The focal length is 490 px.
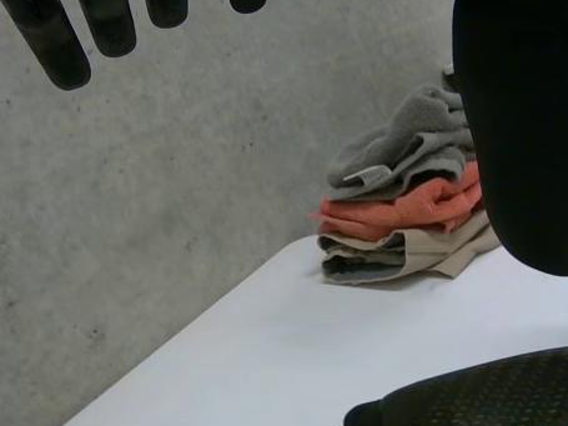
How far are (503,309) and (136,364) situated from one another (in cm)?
49.7

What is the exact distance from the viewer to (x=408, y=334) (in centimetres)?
49.1

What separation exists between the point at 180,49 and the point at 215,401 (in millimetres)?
602

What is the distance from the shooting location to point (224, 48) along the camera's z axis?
92.9 cm

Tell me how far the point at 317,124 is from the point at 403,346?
2.353 feet

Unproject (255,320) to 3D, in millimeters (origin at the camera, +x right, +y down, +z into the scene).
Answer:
(-40, 148, 679)

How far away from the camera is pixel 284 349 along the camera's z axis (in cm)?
56.2

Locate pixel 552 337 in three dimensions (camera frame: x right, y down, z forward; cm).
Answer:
(21.4, 10.0, 40.2)

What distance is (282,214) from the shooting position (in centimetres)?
98.1

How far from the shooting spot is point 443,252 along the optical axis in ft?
1.87

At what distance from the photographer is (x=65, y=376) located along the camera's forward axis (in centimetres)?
62.8

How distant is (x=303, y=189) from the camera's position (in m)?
1.04

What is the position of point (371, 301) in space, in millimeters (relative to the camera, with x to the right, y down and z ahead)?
(102, 104, 585)

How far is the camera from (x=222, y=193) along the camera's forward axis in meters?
0.87

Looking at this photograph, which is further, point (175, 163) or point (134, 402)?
point (175, 163)

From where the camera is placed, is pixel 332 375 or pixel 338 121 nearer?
pixel 332 375

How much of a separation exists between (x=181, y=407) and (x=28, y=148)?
389 mm

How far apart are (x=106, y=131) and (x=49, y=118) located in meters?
0.09

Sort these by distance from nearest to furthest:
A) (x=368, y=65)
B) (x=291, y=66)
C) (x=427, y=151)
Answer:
(x=427, y=151)
(x=291, y=66)
(x=368, y=65)

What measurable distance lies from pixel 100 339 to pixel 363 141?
1.487 ft

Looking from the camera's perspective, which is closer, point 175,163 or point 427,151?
point 427,151

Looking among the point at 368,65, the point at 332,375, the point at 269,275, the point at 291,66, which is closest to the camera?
the point at 332,375

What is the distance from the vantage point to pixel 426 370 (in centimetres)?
42.6
